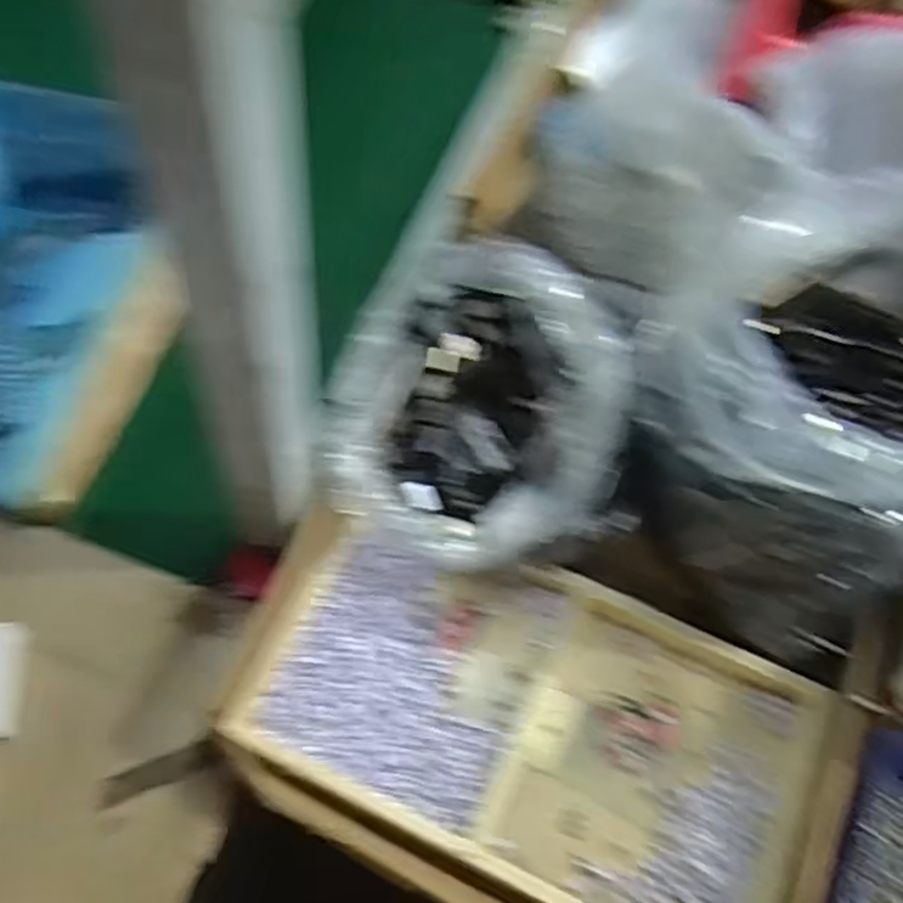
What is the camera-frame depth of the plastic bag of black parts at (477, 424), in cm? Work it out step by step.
Edges: (477, 239), (477, 571)
Real size parallel to the image plane ≈ 21.7 cm
Size in the image = 571 - 239 = 332 px
Focal length ≈ 800 px
Depth = focal length × real size / size in the image = 800 × 21.7 / 332 = 52.3 cm
